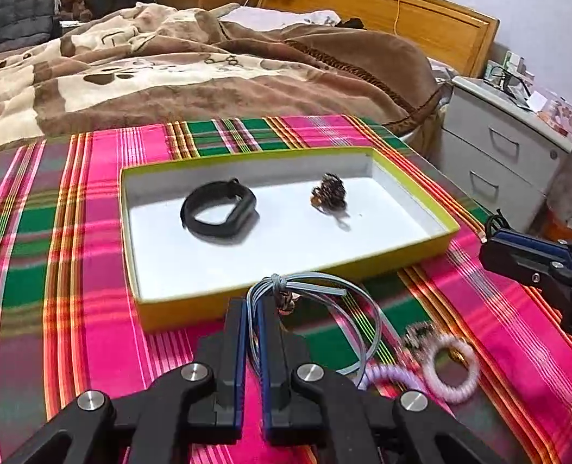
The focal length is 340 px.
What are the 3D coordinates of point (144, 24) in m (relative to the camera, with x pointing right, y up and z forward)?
(-0.553, 0.839, 1.062)

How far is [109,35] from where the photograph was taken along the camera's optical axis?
3.209 feet

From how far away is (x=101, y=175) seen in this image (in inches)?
12.08

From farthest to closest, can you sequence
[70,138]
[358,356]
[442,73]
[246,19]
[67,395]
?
1. [246,19]
2. [442,73]
3. [70,138]
4. [358,356]
5. [67,395]

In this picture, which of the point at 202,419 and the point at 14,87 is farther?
the point at 14,87

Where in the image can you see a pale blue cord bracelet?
(349, 315)

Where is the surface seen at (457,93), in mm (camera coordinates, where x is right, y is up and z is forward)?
(508, 393, 822)

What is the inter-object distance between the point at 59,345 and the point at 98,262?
0.076 metres

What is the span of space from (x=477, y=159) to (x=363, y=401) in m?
0.981

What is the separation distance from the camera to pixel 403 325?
0.771 ft

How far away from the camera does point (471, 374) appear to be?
0.655ft

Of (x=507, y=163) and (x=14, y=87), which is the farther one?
(x=507, y=163)

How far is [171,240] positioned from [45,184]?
6.63 inches

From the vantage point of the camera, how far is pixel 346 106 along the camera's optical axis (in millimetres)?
748

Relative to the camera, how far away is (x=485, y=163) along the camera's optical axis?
0.836 metres

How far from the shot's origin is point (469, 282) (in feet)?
0.925

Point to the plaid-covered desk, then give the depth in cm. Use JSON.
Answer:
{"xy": [41, 274], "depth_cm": 20.1}

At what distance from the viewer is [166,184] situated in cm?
29.1

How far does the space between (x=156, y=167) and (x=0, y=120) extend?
519mm
